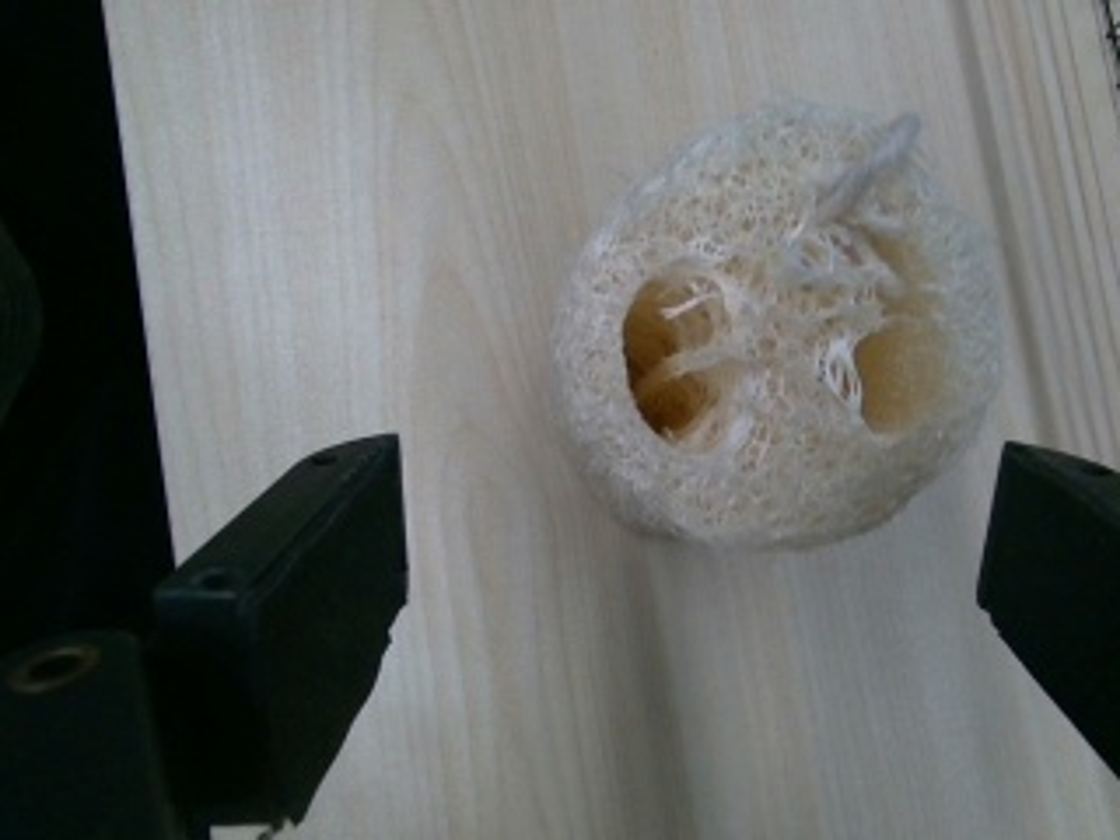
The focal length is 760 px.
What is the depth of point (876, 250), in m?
0.111
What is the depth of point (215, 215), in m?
0.178
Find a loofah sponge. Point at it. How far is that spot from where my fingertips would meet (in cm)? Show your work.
Where the fingertips would meet: at (678, 464), depth ≈ 11.2 cm
Loofah sponge: at (778, 376), depth ≈ 10.8 cm
Ahead = object depth - fingertip depth = 10.8 - 11.2 = -0.4 cm
Right of the fingertips ≈ 1.4 cm
Down from the fingertips ≈ -1.3 cm
Distance = √(ahead² + right² + down²) = √((-0.4)² + 1.4² + (-1.3)²) = 2.0 cm
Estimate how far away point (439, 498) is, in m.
0.176
